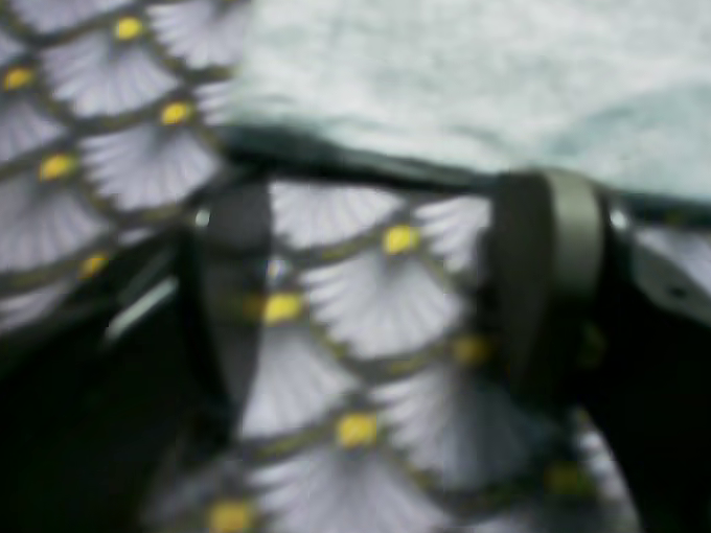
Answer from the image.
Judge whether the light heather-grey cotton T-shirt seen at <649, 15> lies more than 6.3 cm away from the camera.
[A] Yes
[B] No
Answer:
A
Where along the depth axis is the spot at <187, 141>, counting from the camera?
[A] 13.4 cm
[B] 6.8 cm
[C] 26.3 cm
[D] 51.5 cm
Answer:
A
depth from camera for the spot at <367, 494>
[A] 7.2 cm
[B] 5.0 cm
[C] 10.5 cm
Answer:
C
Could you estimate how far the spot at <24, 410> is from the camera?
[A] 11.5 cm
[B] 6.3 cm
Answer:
B
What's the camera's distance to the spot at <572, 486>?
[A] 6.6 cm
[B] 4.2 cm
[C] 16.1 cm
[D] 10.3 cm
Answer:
D
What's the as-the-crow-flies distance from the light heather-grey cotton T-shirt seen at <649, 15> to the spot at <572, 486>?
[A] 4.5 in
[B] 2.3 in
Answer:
A
